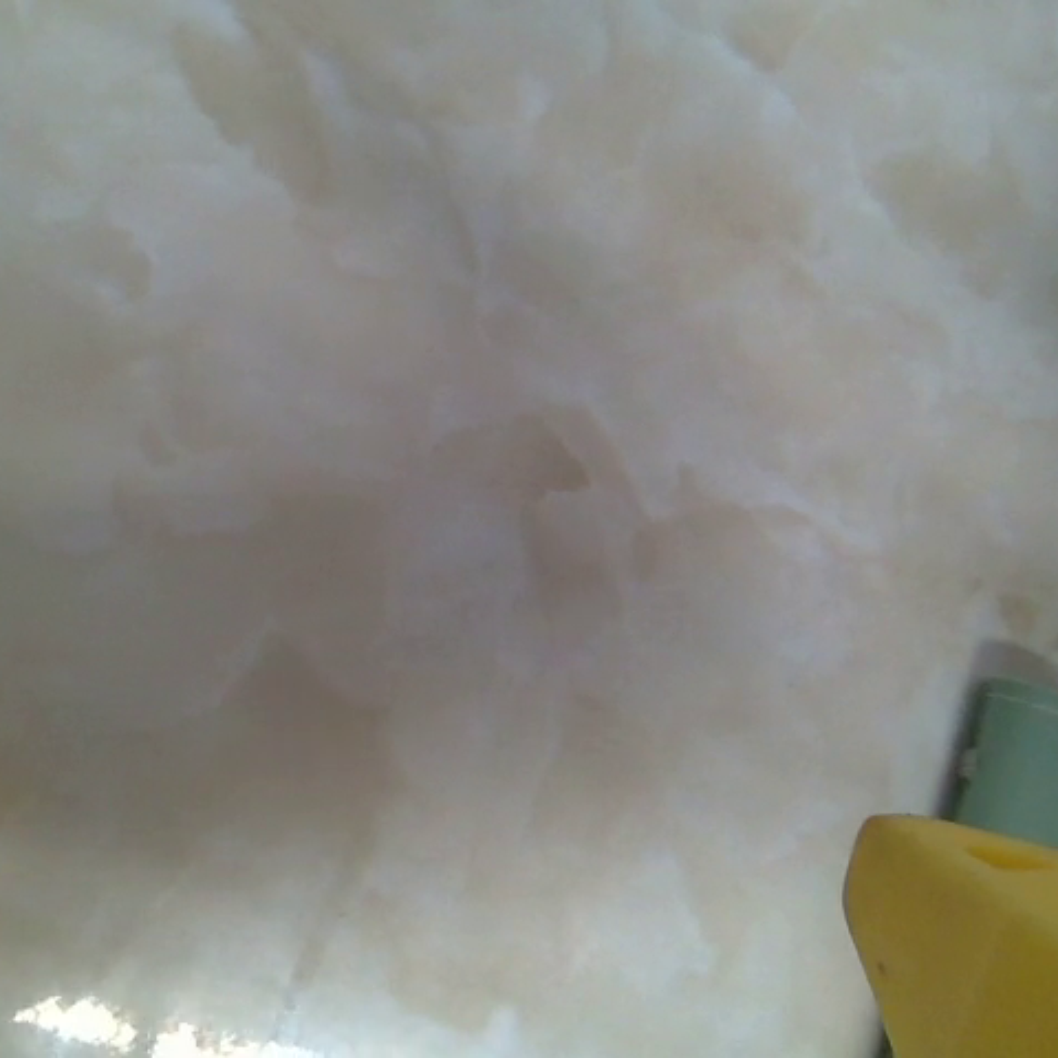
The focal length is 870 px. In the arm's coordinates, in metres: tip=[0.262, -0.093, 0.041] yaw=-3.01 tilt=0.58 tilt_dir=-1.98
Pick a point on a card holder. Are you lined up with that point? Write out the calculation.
Card holder: at (1054, 768)
Where the gripper would land: (348, 786)
Offset right in the image ≈ 0.121 m
Offset up in the image ≈ -0.003 m
Image right, in the arm's axes = (cos(yaw), sin(yaw)) = (cos(-3.01), sin(-3.01)) = (-0.991, -0.131)
Image up, in the arm's axes = (-sin(yaw), cos(yaw)) = (0.131, -0.991)
Move = offset right · image right + offset up · image up = 0.121 · (-0.991, -0.131) + (-0.003) · (0.131, -0.991) = (-0.120, -0.013) m
Goal = tip + move = (0.262, -0.093) + (-0.120, -0.013) = (0.142, -0.106) m
Distance to move = √((-0.120)² + (-0.013)²) = 0.121 m
Lined up (within 0.02 m)? 0.121 ≥ 0.02, so no
